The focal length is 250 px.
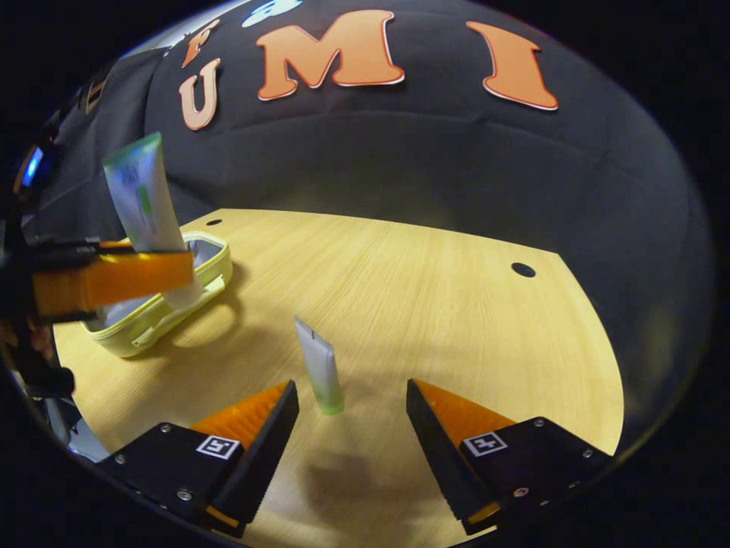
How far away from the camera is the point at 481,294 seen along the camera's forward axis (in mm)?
362

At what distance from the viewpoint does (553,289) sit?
36.6 centimetres

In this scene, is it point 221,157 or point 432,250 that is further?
point 221,157

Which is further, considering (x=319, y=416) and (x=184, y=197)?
(x=184, y=197)

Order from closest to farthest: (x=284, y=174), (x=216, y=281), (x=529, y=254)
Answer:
1. (x=216, y=281)
2. (x=529, y=254)
3. (x=284, y=174)

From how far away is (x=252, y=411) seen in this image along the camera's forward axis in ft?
0.320

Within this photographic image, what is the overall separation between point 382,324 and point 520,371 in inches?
7.62

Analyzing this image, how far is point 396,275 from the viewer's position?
406 millimetres

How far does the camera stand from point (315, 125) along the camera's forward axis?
0.468m

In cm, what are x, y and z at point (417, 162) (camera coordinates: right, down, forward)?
(11.5, -27.1, 47.2)

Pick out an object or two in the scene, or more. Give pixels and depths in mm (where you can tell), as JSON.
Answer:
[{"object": "wooden table", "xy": [436, 304], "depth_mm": 344}, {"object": "small slim tube", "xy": [319, 364]}, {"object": "open pale-yellow case", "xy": [159, 316], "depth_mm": 219}]

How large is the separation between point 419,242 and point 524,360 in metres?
0.342

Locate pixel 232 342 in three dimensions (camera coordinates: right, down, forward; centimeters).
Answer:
(-17.0, 9.9, 27.3)

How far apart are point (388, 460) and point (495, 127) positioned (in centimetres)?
59.9

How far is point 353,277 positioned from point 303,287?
0.084 meters

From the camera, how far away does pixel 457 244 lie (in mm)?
504

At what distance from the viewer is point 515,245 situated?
0.511 meters

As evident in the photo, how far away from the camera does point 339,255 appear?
467 mm
